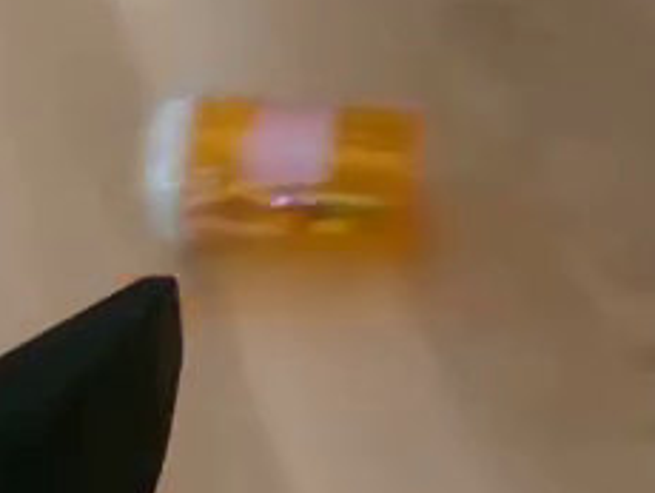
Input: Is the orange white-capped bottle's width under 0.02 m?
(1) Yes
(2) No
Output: (2)
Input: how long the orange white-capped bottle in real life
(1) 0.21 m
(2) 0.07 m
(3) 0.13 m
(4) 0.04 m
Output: (2)
